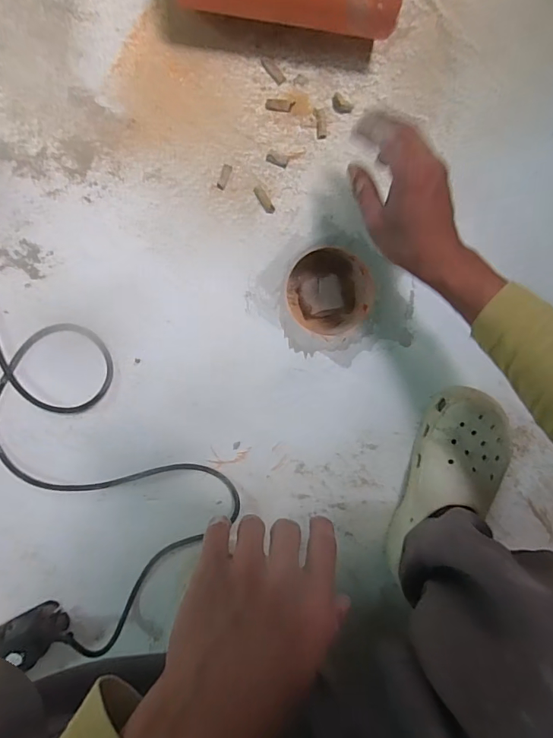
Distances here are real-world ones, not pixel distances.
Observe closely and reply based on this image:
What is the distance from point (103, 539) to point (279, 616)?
0.388 meters

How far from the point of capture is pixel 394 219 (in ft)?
1.196

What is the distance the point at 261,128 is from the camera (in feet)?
1.579

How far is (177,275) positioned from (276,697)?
0.404m

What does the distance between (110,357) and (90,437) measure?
99 mm

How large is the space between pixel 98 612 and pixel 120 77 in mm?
624

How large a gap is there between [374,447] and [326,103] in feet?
1.318

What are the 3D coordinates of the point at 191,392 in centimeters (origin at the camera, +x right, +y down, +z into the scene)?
(-10.2, 2.8, 52.5)

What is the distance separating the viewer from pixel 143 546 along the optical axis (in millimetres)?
546

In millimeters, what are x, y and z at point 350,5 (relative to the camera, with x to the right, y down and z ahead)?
(69, -336, 403)

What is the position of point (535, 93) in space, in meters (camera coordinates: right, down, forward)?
(0.297, -0.316, 0.498)

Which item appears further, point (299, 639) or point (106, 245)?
point (106, 245)

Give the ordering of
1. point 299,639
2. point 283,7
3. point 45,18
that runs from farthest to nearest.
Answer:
point 45,18 → point 283,7 → point 299,639

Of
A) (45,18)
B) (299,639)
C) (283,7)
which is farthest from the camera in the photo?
(45,18)

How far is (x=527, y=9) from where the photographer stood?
18.89 inches

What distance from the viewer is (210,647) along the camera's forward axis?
21.8cm

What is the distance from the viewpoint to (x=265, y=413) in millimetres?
533

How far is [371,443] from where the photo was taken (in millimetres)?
545

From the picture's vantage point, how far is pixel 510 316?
344mm

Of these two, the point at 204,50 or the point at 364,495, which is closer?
the point at 204,50

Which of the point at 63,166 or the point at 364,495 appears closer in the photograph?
the point at 63,166

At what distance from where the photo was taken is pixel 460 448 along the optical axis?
1.667ft

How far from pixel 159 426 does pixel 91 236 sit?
0.230 meters
